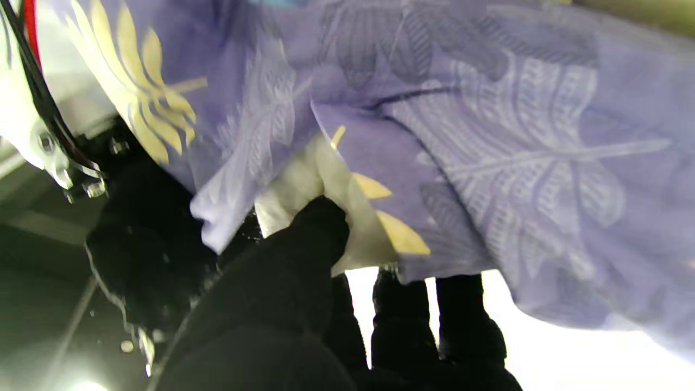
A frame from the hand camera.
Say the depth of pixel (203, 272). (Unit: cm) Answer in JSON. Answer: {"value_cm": 16.0}
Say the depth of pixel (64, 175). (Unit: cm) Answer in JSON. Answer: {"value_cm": 17.3}
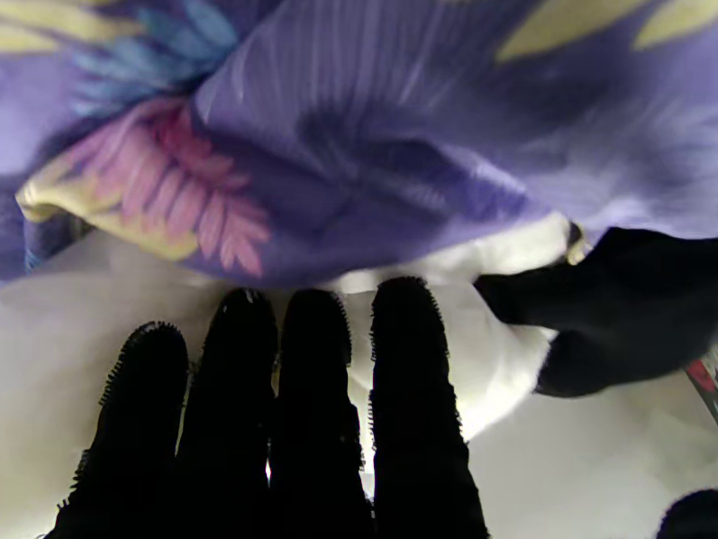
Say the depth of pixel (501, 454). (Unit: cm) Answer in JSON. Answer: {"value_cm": 88.7}
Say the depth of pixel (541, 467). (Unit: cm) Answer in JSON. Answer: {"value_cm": 88.5}
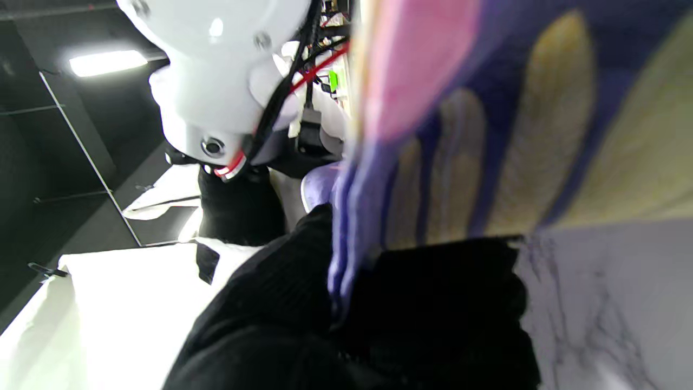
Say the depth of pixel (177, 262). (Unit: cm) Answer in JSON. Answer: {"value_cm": 92.5}
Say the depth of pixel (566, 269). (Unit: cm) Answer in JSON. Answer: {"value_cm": 14.3}
